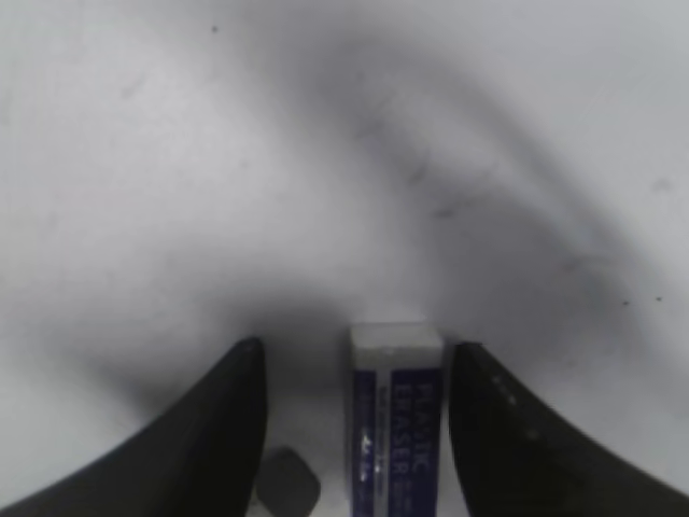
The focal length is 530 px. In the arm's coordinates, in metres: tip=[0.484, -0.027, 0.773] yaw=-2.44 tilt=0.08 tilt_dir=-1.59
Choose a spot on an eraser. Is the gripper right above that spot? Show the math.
Eraser: pixel (394, 425)
Going straight down, the gripper lands at: (356, 393)
Gap right in the image: about 0.008 m
Gap up in the image: about -0.006 m
Image right, in the arm's axes = (cos(yaw), sin(yaw)) = (cos(-2.44), sin(-2.44)) = (-0.764, -0.645)
Image up, in the arm's axes = (-sin(yaw), cos(yaw)) = (0.645, -0.764)
Move = gap right * image right + gap up * image up = 0.008 * (-0.764, -0.645) + (-0.006) * (0.645, -0.764) = (-0.010, -0.001) m
New position = tip + move = (0.484, -0.027) + (-0.010, -0.001) = (0.474, -0.028) m
Length of the move = sqrt((-0.010)^2 + (-0.001)^2) = 0.010 m
Lined up (within 0.02 m)? 0.010 < 0.02, so yes
